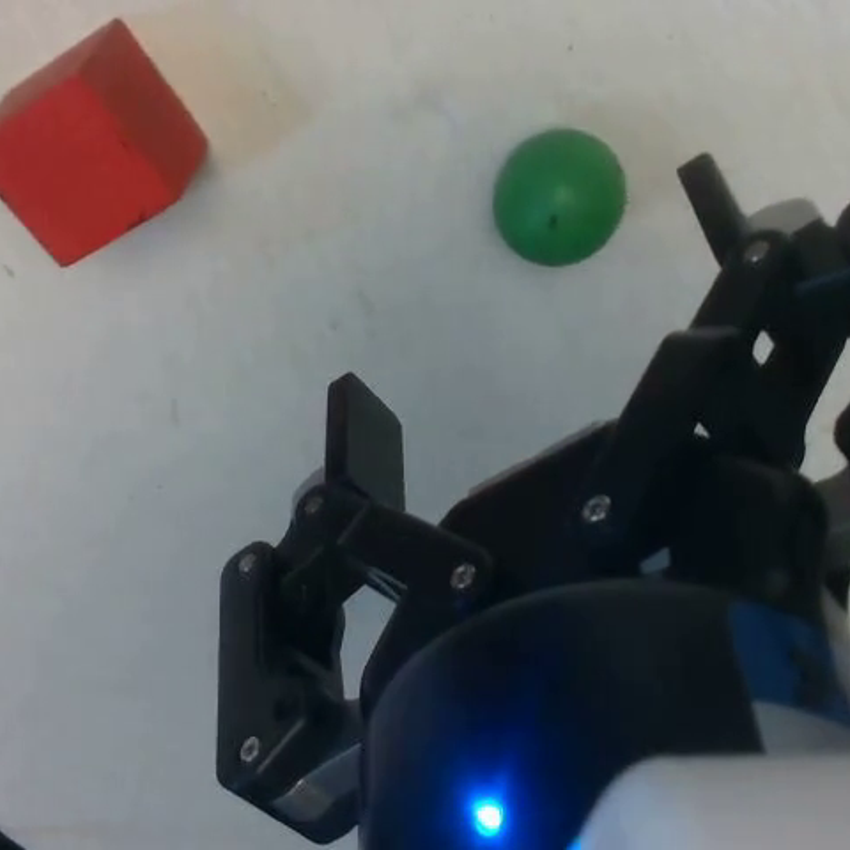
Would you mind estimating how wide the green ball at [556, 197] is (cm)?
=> I'd say 4.3 cm.
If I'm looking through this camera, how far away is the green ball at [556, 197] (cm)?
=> Its depth is about 34.1 cm.
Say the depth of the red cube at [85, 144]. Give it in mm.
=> That's 328 mm.
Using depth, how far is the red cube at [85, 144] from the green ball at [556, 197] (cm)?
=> Straight line: 14.6 cm.
